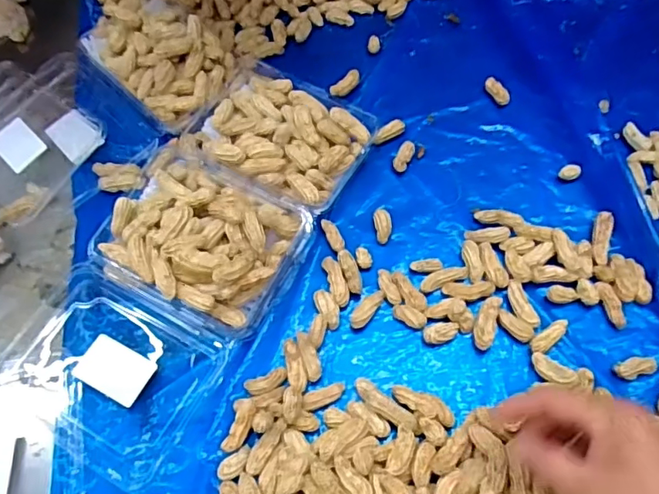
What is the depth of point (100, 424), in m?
0.445
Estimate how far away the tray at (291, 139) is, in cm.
55.5
